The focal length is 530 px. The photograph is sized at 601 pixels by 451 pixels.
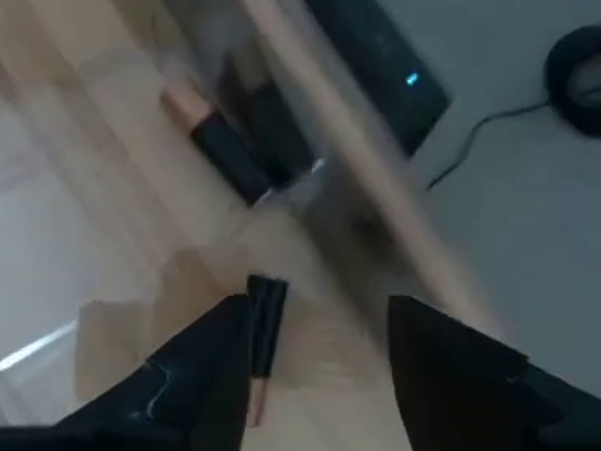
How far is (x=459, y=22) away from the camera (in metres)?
0.20

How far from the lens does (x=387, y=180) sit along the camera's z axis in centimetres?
17.9

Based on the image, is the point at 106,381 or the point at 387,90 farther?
the point at 387,90

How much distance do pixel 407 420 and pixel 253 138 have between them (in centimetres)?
11.3

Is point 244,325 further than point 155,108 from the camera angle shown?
No

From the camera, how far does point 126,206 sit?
0.18m

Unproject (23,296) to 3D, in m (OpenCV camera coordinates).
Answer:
(-0.095, 0.024, 0.174)

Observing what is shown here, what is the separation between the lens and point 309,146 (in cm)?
17.7

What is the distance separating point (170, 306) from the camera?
0.594ft

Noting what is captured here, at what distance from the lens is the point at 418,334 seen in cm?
8.8

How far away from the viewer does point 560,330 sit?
0.19 meters

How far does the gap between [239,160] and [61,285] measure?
74 millimetres

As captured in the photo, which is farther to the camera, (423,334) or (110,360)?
(110,360)

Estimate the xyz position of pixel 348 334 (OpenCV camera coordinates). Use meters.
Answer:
(0.017, 0.038, 0.188)

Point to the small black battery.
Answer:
(260, 350)

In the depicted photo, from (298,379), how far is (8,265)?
0.11m

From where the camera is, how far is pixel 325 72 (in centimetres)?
18.3

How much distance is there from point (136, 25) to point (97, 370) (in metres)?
0.12
